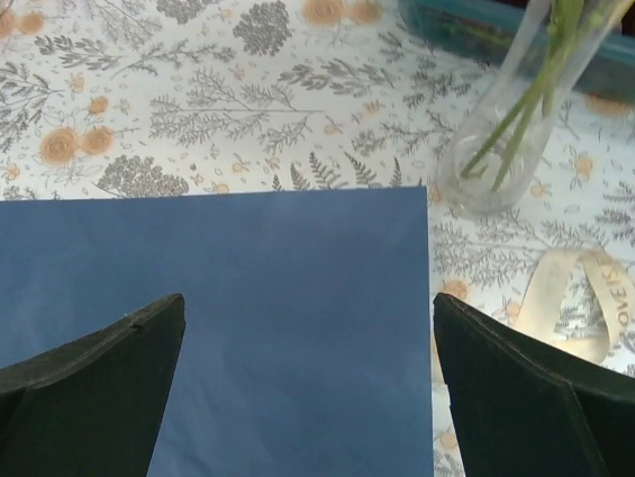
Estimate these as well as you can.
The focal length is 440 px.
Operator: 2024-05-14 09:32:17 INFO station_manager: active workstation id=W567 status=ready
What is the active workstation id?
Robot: The active workstation id is W567.
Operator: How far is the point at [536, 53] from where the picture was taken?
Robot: Estimated at 20.6 cm.
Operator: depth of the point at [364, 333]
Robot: It's roughly 33.9 cm from the lens.
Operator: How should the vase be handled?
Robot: Gently, keeping it upright
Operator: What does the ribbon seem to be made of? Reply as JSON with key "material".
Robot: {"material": "fabric"}
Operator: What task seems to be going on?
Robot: Possibly wrapping a bouquet
